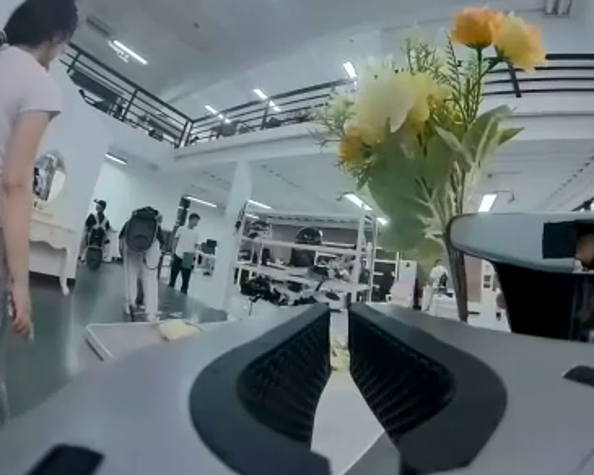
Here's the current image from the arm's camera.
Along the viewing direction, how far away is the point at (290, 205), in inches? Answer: 223.0in from the camera.
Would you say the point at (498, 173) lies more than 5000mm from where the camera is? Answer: No
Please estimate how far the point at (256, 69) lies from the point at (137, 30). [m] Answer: approx 3.321m
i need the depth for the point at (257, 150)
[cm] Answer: The depth is 361.8cm.
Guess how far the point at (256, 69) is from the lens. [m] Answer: Somewhere near 5.446m.
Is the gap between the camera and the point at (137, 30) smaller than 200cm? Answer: No
